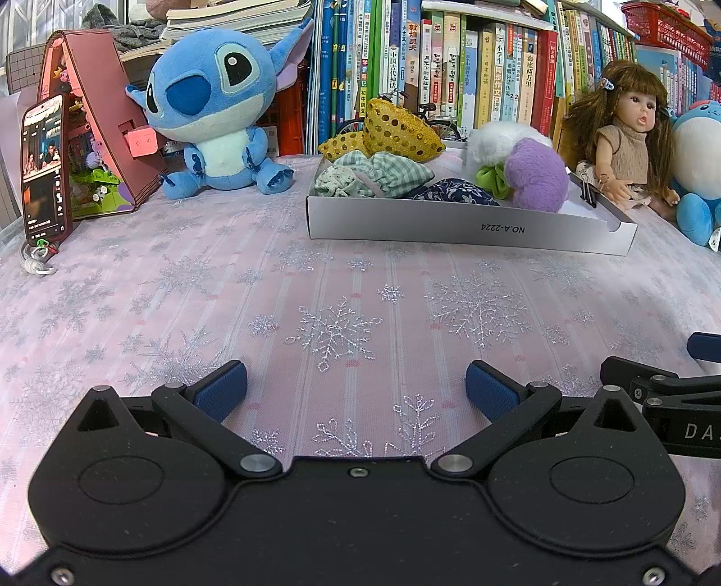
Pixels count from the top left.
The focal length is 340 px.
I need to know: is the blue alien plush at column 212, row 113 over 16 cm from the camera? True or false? true
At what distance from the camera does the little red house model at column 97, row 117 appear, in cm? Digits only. 25.1
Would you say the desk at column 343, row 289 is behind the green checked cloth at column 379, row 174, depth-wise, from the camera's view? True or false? false
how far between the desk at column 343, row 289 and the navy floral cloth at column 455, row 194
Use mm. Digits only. 126
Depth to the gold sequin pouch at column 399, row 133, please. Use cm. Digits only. 26.5
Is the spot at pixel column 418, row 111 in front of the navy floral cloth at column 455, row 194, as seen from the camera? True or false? false
